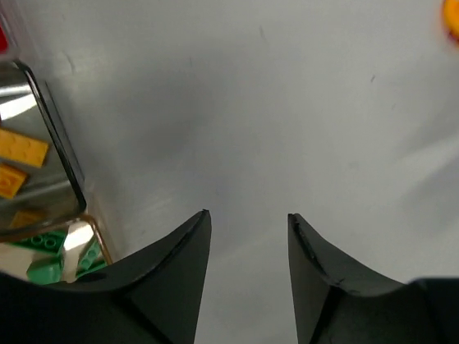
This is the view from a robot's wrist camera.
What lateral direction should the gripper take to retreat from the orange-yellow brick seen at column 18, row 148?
right
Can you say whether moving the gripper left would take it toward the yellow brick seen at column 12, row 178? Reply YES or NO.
YES
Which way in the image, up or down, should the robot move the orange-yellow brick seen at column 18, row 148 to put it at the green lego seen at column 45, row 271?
down
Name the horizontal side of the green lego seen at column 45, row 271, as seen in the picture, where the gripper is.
right
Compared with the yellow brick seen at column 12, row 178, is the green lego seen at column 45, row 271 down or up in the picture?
down
